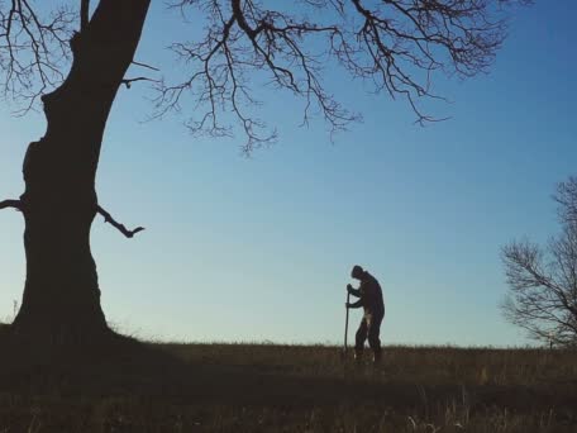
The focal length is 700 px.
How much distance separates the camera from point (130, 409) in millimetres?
6701

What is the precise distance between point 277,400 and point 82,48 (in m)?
7.18

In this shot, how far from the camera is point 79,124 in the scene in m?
11.3

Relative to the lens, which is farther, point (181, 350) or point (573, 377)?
point (181, 350)

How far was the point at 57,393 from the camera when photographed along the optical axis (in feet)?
24.3

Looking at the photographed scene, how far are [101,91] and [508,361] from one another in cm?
873

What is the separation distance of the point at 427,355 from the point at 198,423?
30.4 ft

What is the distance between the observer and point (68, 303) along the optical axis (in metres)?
10.7

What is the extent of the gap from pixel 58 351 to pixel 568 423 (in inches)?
266

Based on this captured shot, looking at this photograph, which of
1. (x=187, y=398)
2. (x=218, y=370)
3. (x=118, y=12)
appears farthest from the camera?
(x=118, y=12)

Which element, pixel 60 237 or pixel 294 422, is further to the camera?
pixel 60 237

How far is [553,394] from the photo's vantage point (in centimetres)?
874

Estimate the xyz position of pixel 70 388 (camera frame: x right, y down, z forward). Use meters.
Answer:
(-2.48, 1.95, 7.86)

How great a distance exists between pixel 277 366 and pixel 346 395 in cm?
387

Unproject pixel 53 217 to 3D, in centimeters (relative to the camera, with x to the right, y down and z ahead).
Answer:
(-371, 1, 1090)

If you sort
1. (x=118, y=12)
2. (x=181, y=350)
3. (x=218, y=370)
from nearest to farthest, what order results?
(x=218, y=370), (x=118, y=12), (x=181, y=350)

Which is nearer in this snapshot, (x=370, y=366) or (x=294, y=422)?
(x=294, y=422)

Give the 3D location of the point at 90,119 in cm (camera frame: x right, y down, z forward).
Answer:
(-325, -159, 1136)

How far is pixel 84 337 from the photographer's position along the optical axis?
10474 mm

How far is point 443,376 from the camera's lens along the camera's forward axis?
33.8 feet

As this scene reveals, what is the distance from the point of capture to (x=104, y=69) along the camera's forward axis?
11531 mm

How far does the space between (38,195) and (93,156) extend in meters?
1.07
